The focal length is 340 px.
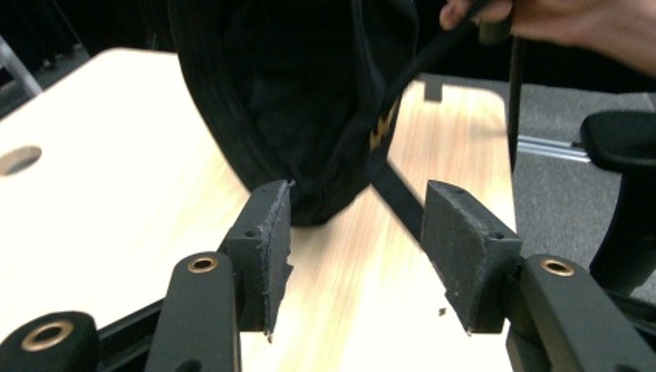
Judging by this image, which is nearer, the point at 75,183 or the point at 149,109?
the point at 75,183

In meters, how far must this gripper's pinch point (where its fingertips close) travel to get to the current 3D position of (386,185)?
0.109

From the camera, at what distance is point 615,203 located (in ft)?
3.725

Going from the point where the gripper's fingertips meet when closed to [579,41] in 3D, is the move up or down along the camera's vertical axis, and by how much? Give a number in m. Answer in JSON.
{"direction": "up", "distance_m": 0.120}

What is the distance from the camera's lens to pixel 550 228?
107.5 centimetres

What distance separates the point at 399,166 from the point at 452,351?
17.4cm

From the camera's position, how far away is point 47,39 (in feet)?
6.667

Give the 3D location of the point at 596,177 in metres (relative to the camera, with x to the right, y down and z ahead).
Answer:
(0.978, -0.032, 1.214)

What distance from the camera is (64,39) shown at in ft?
6.881

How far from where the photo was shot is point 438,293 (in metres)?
0.252

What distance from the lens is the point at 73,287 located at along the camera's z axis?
0.262 meters

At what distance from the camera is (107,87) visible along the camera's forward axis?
17.80 inches

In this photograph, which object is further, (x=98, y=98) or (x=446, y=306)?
(x=98, y=98)

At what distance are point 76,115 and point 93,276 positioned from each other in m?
0.247

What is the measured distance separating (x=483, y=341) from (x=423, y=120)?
9.56 inches

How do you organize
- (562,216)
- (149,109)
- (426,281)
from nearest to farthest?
(426,281)
(149,109)
(562,216)

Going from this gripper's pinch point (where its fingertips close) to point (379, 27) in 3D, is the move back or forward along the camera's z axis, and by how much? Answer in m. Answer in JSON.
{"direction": "forward", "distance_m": 0.072}

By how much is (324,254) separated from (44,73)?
8.335 feet

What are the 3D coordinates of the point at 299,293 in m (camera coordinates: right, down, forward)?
(-0.022, 0.081, 0.255)

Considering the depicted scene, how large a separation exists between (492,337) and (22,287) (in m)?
0.358

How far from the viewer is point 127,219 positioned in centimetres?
30.4

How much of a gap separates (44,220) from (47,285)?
0.074 metres

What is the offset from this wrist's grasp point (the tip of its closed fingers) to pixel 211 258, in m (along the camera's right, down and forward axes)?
(-0.034, 0.007, -0.044)

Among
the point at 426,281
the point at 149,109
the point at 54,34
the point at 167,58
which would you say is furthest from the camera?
the point at 54,34

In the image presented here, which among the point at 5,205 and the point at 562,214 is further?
the point at 562,214

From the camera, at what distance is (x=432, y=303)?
24.8 centimetres

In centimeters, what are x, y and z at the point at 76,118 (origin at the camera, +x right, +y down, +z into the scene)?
(-30.7, -8.3, 40.6)
